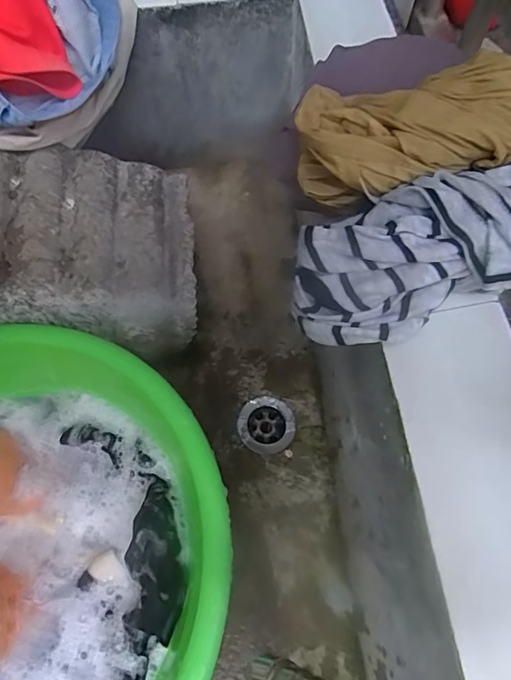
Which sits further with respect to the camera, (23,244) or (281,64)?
(281,64)

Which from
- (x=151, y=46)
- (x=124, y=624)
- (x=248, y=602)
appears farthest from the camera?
(x=151, y=46)

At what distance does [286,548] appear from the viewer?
0.476 meters

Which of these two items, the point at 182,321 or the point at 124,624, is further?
the point at 182,321

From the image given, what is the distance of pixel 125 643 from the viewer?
1.258 ft

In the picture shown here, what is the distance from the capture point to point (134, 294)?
17.62 inches

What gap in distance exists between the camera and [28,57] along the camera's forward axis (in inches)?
16.01

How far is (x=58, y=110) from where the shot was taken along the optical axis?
1.446ft

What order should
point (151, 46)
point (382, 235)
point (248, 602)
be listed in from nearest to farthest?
point (382, 235) < point (248, 602) < point (151, 46)

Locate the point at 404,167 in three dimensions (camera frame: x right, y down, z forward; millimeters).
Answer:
(90, -105, 283)

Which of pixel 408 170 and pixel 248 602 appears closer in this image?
pixel 408 170

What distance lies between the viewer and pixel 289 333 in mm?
570

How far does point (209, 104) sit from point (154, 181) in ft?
0.497

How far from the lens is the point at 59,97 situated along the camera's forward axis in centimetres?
43.1

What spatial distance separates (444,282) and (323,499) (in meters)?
0.294

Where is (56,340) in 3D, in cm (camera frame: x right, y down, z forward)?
(-18.0, 0.0, 42.0)

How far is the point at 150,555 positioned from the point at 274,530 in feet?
0.487

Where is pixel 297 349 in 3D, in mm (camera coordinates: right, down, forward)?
(49, 10, 567)

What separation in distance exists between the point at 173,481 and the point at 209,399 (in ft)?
0.424

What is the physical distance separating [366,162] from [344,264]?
0.066 meters

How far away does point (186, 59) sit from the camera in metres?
0.526

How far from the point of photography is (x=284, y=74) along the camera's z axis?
54.7 cm

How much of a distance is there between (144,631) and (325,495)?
208mm
